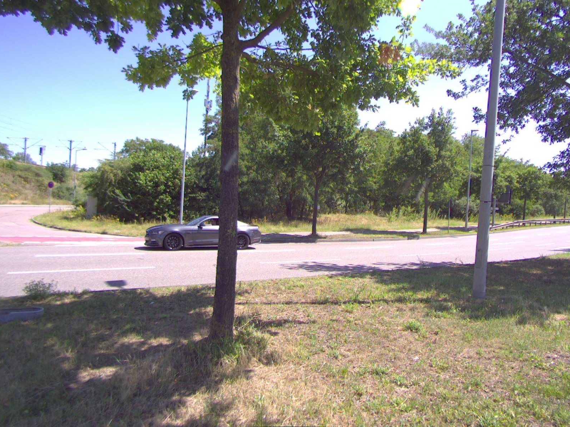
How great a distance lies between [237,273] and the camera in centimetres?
819

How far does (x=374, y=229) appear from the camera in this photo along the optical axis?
1041 inches

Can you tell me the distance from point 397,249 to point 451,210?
3493 cm

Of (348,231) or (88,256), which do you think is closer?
(88,256)

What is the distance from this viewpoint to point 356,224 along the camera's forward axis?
1150 inches

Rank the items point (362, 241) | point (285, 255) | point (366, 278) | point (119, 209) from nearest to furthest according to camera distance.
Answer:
point (366, 278) < point (285, 255) < point (362, 241) < point (119, 209)

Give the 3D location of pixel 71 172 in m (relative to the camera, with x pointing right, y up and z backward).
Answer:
(-42.12, 7.84, -69.95)

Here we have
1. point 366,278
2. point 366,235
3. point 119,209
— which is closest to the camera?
point 366,278

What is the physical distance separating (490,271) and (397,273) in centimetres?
275

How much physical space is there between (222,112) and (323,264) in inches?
287

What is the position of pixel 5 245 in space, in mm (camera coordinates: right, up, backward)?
(-9909, -1103, -12642)

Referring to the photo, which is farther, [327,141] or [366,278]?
[327,141]

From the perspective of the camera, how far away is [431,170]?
25.3 m

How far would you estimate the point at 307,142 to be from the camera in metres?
20.5

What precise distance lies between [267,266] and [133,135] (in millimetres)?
43301

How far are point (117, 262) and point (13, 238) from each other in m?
9.44

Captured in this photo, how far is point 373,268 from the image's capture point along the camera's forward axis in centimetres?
957

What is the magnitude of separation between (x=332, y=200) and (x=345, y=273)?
40.5m

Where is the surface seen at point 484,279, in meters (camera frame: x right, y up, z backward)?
(4.27, -1.35, -7.42)

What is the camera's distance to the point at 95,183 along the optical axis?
28.7m

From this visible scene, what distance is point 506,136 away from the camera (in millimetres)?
11756

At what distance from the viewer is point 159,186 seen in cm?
2568

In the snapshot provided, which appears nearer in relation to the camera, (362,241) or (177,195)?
(362,241)
